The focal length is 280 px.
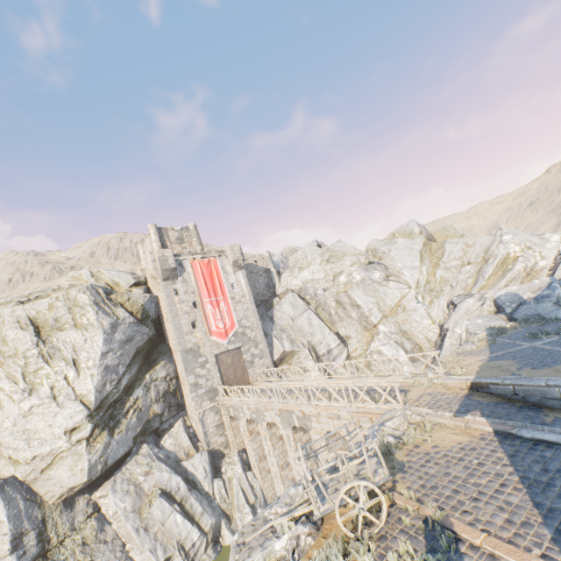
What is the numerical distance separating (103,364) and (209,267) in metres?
12.4

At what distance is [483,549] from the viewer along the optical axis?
533cm

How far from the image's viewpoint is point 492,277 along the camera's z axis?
2575 cm

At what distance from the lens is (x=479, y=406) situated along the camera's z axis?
1129cm

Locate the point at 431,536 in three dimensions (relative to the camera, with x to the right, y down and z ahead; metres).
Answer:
(3.20, 5.40, 5.93)

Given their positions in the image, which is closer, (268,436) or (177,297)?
(268,436)

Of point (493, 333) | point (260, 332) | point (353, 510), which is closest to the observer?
point (353, 510)

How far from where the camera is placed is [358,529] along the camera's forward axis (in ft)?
21.0

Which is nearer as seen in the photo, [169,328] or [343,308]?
[169,328]

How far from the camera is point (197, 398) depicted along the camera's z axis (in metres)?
24.5

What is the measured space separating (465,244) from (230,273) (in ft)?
87.6

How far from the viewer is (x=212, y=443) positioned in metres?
24.1

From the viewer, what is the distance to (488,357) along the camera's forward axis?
1533 centimetres

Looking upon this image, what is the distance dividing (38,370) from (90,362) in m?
3.32

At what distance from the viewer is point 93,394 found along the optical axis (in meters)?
19.7

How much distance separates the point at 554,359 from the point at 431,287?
744 inches

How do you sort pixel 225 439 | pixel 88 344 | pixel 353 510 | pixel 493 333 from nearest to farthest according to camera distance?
pixel 353 510 < pixel 493 333 < pixel 88 344 < pixel 225 439

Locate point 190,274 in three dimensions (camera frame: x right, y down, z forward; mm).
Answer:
(-8809, -559, 27500)

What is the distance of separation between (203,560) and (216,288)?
66.6ft

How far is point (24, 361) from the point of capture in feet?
65.3

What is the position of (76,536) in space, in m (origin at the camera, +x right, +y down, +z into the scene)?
(-12.31, 15.48, 16.94)

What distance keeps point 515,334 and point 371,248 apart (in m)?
21.2

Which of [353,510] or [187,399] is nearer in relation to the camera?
[353,510]
